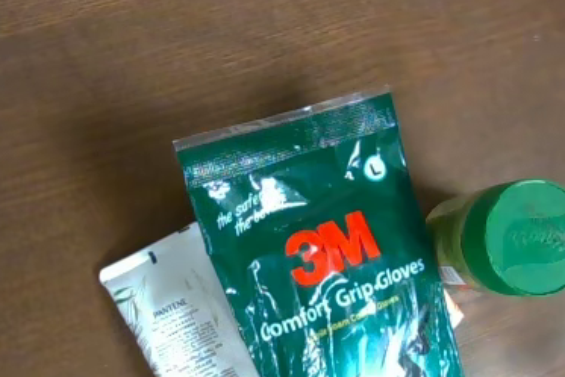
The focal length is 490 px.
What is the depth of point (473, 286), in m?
0.296
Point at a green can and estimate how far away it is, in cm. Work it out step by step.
Position in the image: (511, 230)
Edge pixels: (498, 185), (526, 295)
Size in the image = √((526 - 498)² + (295 - 185)²) = 114 px
True size ≈ 6.2 cm
Distance from the camera = focal length · true size / size in the image = 490 · 6.2 / 114 = 26.6 cm
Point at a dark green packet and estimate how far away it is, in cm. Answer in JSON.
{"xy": [308, 215], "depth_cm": 27.3}
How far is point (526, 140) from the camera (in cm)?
36.6
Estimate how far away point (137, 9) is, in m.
0.324
